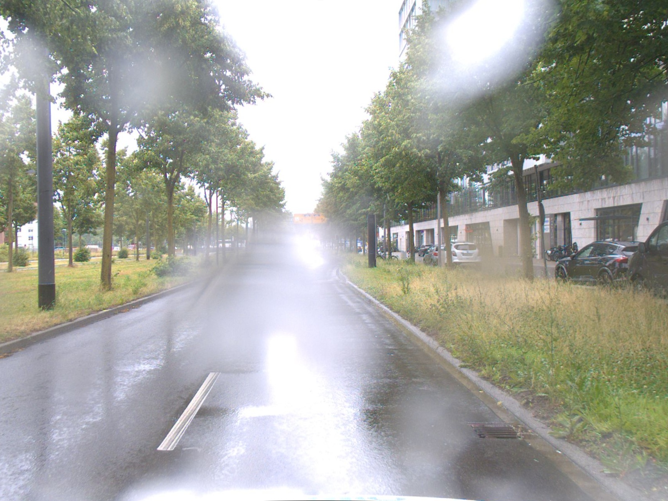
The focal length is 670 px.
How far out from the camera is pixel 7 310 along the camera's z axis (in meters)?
14.5

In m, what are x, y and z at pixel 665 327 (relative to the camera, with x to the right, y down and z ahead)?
(4.81, 1.07, 9.91)

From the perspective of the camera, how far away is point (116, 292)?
60.3 ft

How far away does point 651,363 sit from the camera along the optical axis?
6829 millimetres

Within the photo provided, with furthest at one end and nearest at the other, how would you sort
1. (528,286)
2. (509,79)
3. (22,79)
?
(528,286) → (509,79) → (22,79)

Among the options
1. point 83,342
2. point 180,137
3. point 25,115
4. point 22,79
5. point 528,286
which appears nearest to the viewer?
point 83,342

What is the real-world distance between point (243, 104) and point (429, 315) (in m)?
9.93

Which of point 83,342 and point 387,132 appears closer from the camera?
point 83,342

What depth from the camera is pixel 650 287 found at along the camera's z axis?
13.1m

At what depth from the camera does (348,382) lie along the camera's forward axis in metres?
7.43

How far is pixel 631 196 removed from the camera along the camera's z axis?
4014 cm

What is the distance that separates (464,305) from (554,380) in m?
4.84

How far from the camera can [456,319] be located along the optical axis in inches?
416

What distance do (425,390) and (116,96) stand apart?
14686 mm

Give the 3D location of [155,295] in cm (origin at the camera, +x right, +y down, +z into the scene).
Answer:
(-490, 119, 1842)

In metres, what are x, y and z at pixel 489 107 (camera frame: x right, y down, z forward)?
(4.22, -3.73, 18.45)

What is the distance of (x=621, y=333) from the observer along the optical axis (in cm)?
996

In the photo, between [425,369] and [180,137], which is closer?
[425,369]

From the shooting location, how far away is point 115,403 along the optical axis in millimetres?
6482

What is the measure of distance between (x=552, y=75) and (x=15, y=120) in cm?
3363

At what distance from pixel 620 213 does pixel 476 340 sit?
122ft

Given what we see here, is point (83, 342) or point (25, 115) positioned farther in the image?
point (25, 115)

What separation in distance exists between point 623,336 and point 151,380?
6.52 meters
